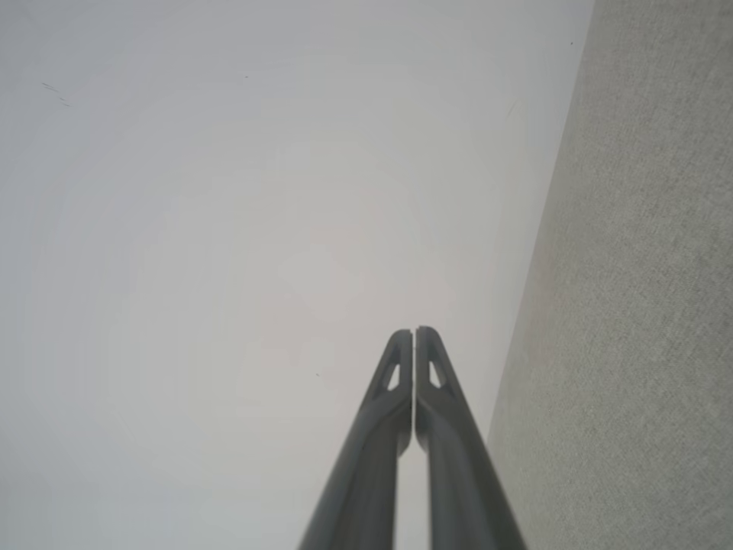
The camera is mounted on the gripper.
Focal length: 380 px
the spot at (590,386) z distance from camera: 24.3cm
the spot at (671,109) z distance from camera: 17.7cm
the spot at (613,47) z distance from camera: 24.3cm
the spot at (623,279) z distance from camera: 21.2cm
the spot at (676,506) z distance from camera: 16.3cm
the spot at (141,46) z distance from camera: 46.1cm
